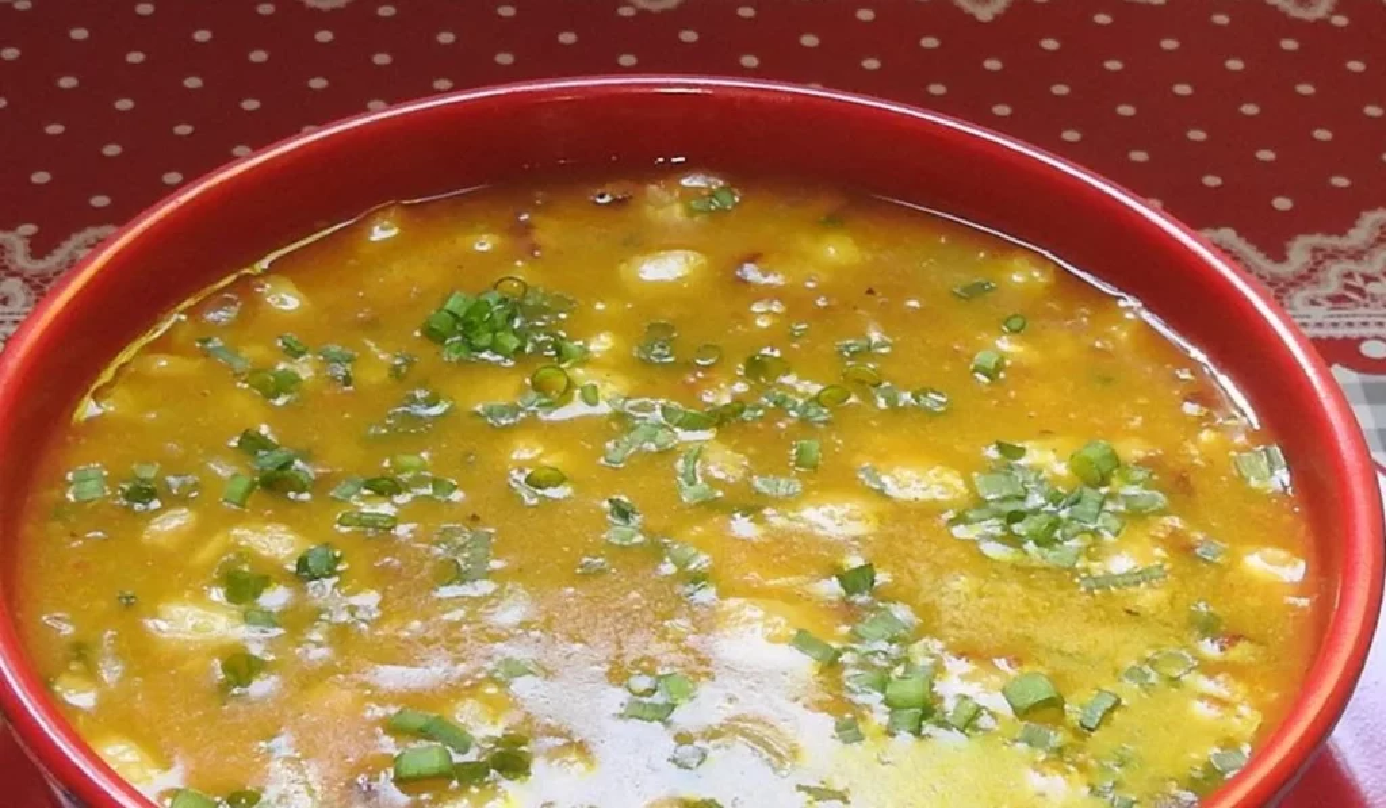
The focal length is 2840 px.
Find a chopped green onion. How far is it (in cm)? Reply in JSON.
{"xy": [1122, 578], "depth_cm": 42.6}
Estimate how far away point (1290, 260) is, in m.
0.556
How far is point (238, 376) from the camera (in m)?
0.454
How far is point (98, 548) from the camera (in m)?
0.426
